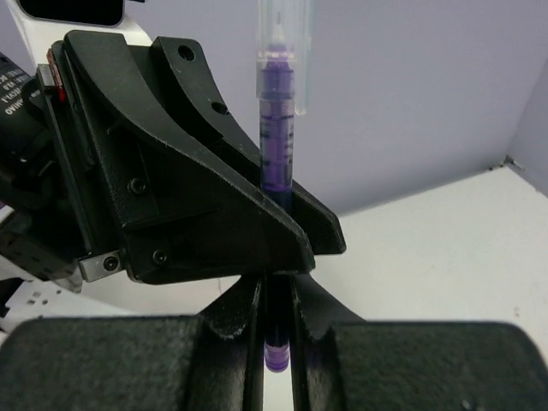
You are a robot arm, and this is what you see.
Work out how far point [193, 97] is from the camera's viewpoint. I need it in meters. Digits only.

0.138

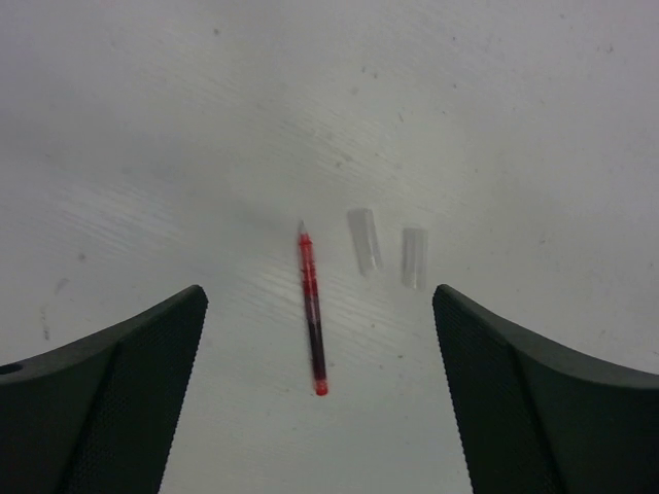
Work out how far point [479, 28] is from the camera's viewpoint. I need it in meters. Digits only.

0.254

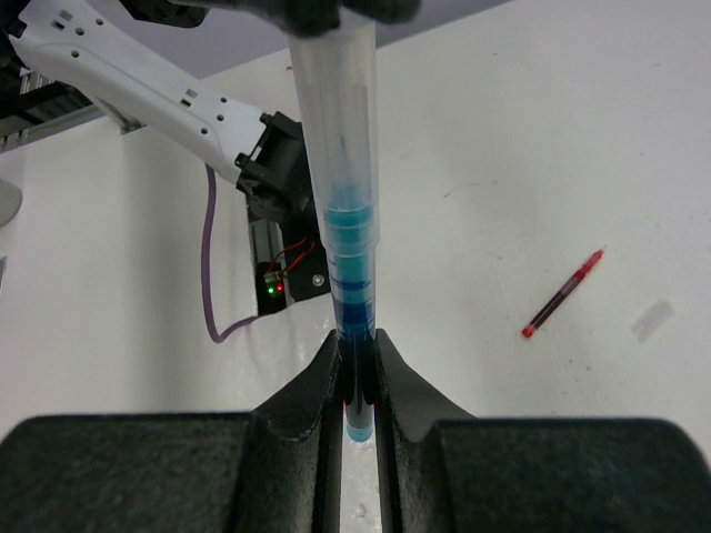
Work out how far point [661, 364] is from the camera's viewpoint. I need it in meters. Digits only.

0.385

